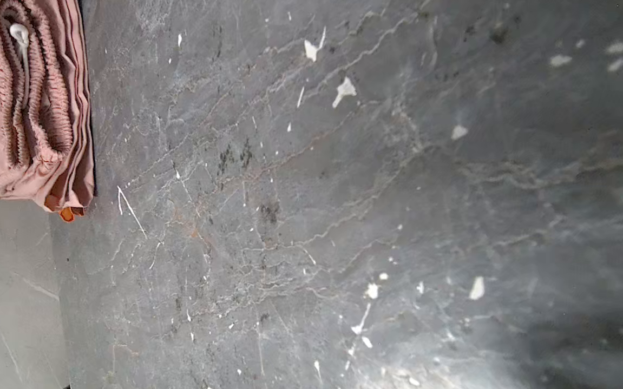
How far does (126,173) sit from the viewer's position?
302 mm

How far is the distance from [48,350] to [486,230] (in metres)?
0.776

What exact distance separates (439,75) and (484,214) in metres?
0.042

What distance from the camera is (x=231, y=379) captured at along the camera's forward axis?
0.689 ft

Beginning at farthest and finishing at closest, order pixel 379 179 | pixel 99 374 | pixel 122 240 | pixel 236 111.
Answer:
pixel 99 374, pixel 122 240, pixel 236 111, pixel 379 179

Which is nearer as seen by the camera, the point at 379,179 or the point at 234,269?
the point at 379,179

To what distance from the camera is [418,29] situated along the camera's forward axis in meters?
0.129

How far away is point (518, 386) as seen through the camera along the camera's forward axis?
4.37 inches

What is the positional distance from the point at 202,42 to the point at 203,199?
0.084 meters

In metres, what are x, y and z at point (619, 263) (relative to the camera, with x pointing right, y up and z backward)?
(0.072, -0.016, -0.098)

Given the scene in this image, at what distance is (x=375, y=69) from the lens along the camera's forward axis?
0.456 feet

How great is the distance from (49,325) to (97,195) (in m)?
0.431

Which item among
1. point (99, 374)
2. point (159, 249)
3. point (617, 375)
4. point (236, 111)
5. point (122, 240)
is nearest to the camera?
point (617, 375)

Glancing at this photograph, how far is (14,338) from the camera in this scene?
0.559 meters

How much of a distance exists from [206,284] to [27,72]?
0.291 m

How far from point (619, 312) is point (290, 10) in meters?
0.147

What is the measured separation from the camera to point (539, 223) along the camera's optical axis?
0.355 feet

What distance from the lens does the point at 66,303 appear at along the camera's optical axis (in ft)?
1.645

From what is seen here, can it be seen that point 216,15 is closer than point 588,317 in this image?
No

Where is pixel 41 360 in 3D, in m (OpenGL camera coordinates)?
(-0.506, -0.291, -0.589)

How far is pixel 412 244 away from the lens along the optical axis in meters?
0.131

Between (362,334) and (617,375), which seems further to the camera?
(362,334)

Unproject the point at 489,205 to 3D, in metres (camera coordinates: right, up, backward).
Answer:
(0.051, -0.004, -0.116)
